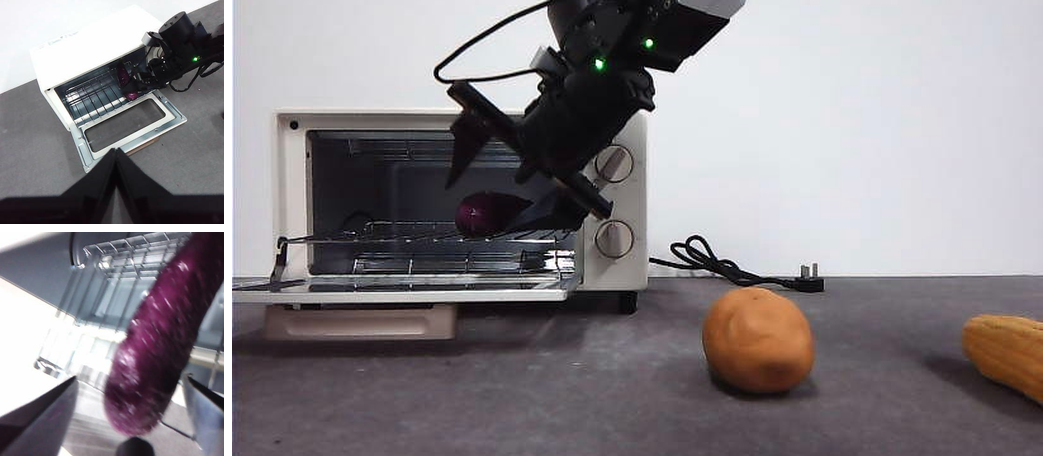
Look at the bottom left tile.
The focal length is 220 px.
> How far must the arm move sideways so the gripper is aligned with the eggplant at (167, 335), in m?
For the eggplant at (167, 335): 0.018 m to the right.
